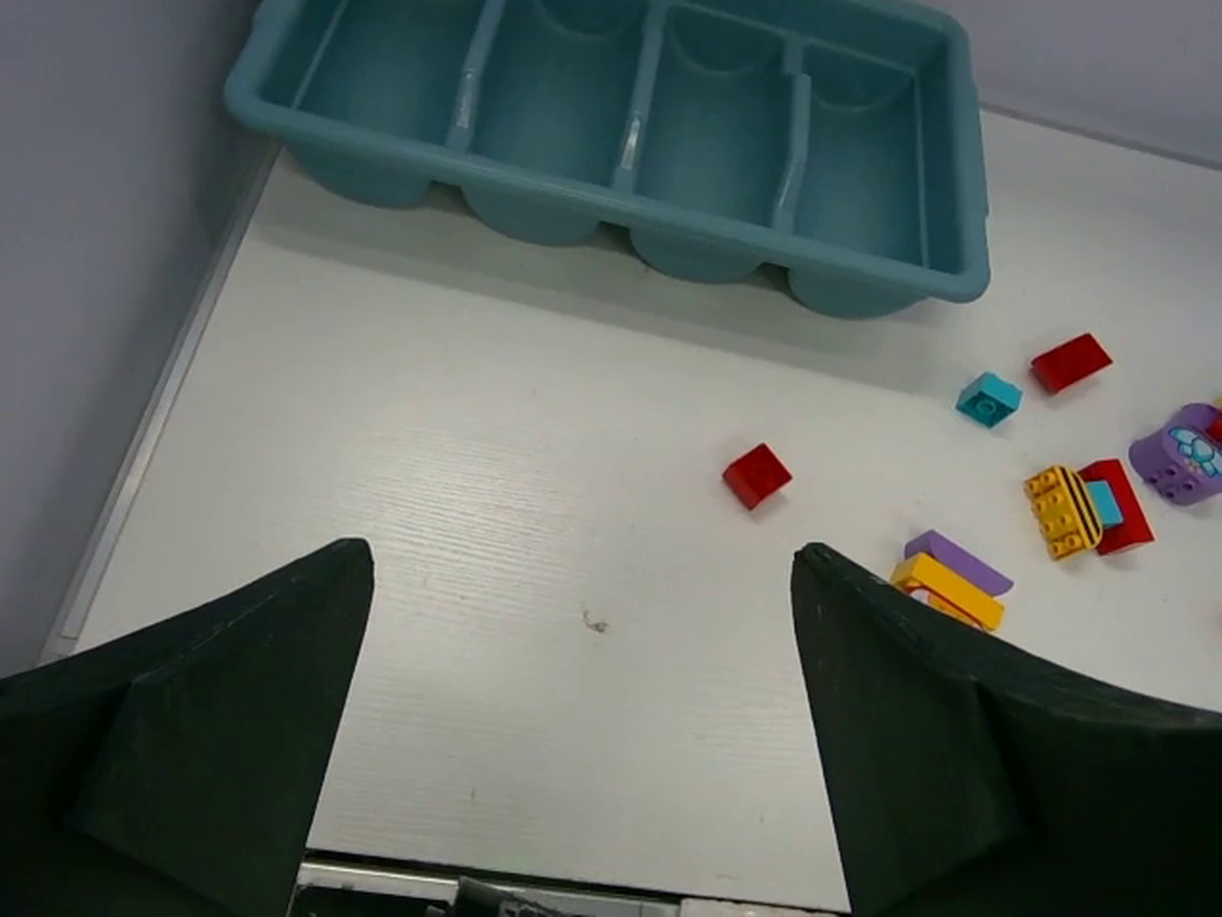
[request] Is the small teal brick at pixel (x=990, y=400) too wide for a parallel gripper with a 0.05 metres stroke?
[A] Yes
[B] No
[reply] B
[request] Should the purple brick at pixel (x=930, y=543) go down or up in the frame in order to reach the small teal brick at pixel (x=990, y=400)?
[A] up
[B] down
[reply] A
